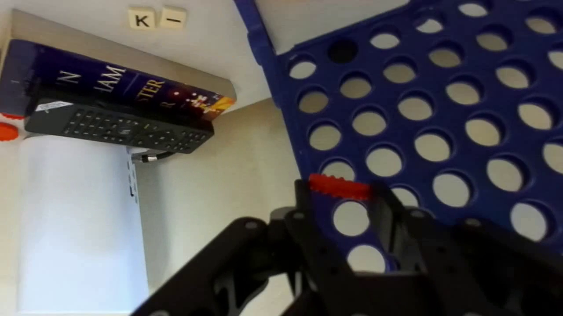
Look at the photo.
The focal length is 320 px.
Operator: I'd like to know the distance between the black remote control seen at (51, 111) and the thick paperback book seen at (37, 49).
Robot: about 2 inches
